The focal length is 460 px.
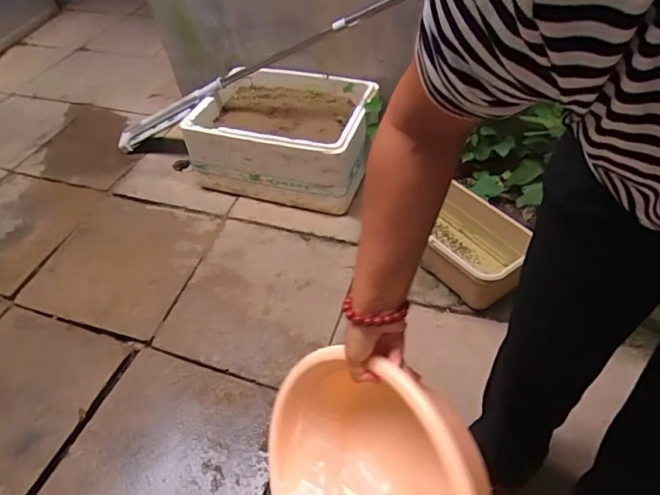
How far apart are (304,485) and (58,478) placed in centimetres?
74.6

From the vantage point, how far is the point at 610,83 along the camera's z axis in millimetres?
222

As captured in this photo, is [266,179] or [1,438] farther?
[266,179]

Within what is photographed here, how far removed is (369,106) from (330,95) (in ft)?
0.729

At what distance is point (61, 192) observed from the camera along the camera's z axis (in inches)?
70.23

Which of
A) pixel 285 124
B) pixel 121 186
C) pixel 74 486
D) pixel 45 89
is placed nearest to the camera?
pixel 74 486

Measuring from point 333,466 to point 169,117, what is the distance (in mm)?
1524

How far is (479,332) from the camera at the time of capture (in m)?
1.231

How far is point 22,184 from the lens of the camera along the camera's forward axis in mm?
1826

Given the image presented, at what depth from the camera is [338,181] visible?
145.5 cm

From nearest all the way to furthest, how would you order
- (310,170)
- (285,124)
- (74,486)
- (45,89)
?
(74,486) < (310,170) < (285,124) < (45,89)

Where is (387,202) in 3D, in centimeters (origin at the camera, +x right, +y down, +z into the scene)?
(5.6, -4.4, 45.1)

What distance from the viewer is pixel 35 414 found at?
3.959 ft

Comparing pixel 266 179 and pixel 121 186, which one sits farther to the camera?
pixel 121 186

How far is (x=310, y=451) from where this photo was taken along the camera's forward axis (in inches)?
27.11

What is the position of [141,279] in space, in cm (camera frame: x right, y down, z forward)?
(-59.4, 10.1, 144.7)

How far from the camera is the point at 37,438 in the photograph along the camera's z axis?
3.799 ft

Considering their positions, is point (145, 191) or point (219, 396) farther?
point (145, 191)

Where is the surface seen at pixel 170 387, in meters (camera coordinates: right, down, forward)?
(-0.422, 0.369, 1.218)

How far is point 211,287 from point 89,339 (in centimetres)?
37.9

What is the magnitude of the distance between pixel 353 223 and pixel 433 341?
481 mm

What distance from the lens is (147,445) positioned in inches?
43.74

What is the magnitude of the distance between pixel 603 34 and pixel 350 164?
1.266m
